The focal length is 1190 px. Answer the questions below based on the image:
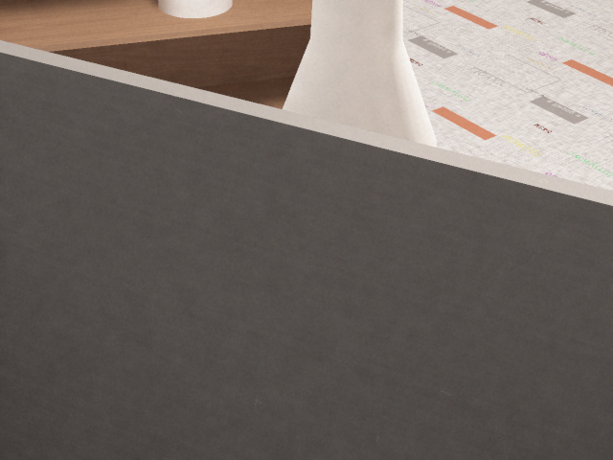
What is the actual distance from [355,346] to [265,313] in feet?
0.083

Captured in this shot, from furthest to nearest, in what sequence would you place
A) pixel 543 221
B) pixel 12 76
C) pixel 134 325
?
pixel 134 325 > pixel 12 76 > pixel 543 221

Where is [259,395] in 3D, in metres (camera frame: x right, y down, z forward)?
(-0.013, 0.044, 0.318)

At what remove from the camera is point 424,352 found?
28.3cm

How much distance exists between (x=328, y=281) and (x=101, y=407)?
0.103 m

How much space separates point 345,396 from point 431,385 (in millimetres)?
26

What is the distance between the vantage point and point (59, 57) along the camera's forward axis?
29.8 cm

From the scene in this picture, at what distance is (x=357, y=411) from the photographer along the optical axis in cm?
30.3

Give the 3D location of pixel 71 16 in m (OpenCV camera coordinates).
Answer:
(-0.271, -0.245, 1.372)

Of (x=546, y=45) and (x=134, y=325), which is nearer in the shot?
(x=134, y=325)

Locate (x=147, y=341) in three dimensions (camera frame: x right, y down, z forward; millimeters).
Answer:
(-44, 31, 329)

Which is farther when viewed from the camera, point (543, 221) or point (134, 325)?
point (134, 325)

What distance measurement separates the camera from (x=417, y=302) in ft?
0.906

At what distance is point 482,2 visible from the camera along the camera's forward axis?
260.2cm

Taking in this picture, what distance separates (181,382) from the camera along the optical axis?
33.0 cm

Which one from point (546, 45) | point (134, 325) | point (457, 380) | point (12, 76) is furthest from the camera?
point (546, 45)

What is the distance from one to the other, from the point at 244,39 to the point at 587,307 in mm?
1318

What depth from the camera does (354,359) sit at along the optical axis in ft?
0.966

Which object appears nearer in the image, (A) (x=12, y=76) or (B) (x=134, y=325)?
(A) (x=12, y=76)

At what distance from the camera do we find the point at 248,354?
312mm

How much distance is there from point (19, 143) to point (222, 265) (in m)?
0.064

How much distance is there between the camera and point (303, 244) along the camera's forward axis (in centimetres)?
28.4

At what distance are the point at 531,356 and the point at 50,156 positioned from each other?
0.134 meters
